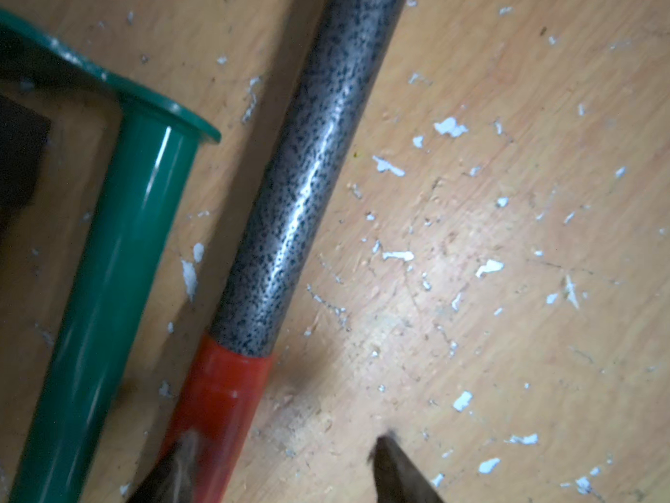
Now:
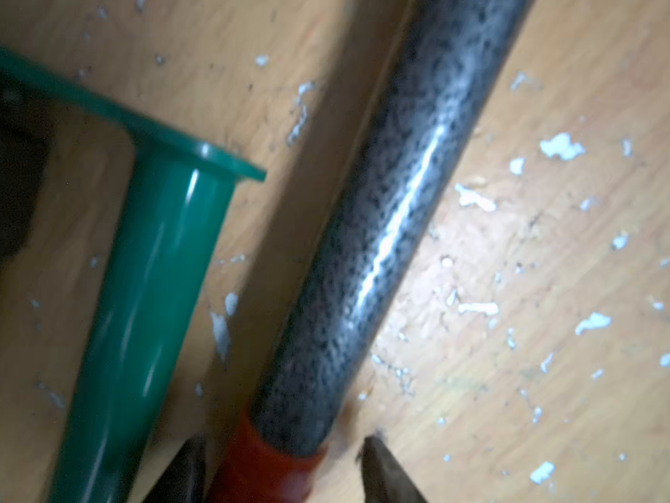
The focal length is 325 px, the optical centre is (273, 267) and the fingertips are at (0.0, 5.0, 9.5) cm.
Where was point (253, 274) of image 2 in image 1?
[216, 227]
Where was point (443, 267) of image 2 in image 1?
[367, 221]
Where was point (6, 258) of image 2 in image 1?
[15, 210]
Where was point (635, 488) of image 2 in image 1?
[541, 414]
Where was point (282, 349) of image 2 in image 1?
[233, 269]
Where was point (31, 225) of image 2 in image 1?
[37, 185]
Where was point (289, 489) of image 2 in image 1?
[239, 383]
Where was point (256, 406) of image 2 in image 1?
[213, 319]
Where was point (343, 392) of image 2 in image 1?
[283, 309]
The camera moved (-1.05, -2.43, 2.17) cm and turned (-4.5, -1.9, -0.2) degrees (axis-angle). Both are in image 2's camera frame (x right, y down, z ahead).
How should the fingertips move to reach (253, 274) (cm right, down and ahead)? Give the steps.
Same point in image 1: (216, 227)
Lens distortion: small
Without the rotation = (216, 227) rotated by (4.5, 1.9, 0.2) degrees = (227, 201)
Disparity in y = 201 - 274 = -73 px
Pixels from centre = 201 - 267 = -66 px
Depth = (focal length · move down - pixels from centre · move ahead) / disparity = (325 · (-2.43) - (-66) · 2.17) / (-73) = (-789.75 - (-143.22)) / (-73) = -646.53 / (-73) = 8.9 cm
Right of the camera = (x - centre x) · depth / focal length = (253 - 273) · 8.9 / 325 = -0.5 cm
Down from the camera = (y - centre y) · depth / focal length = (274 - 267) · 8.9 / 325 = 0.2 cm
Offset = (right, down, depth) - fingertips = (-0.5, 0.2, 8.9) - (0.0, 5.0, 9.5) = (-0.5, -4.8, -0.6) cm
Is that point where the fingertips would close? no
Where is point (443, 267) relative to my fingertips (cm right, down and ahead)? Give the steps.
Same point in image 1: (367, 221)
Lens distortion: small
Without the rotation = (367, 221) rotated by (4.5, 1.9, 0.2) degrees = (380, 194)
Disparity in y = 194 - 267 = -73 px
Pixels from centre = 194 - 267 = -73 px
Depth = (focal length · move down - pixels from centre · move ahead) / disparity = (325 · (-2.43) - (-73) · 2.17) / (-73) = (-789.75 - (-158.41)) / (-73) = -631.34 / (-73) = 8.6 cm
Right of the camera = (x - centre x) · depth / focal length = (443 - 273) · 8.6 / 325 = 4.5 cm
Down from the camera = (y - centre y) · depth / focal length = (267 - 267) · 8.6 / 325 = 0.0 cm
Offset = (right, down, depth) - fingertips = (4.5, 0.0, 8.6) - (0.0, 5.0, 9.5) = (4.5, -5.0, -0.9) cm
Is that point where the fingertips would close? no
